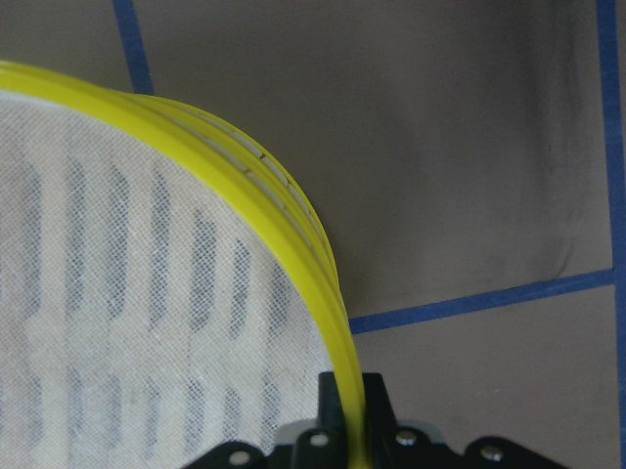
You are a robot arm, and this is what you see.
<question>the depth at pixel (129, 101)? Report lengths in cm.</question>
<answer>11.7</answer>
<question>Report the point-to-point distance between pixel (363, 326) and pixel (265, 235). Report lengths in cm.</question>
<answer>15.5</answer>
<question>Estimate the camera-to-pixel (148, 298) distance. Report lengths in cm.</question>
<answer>15.5</answer>
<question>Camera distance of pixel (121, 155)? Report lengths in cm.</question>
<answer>14.2</answer>
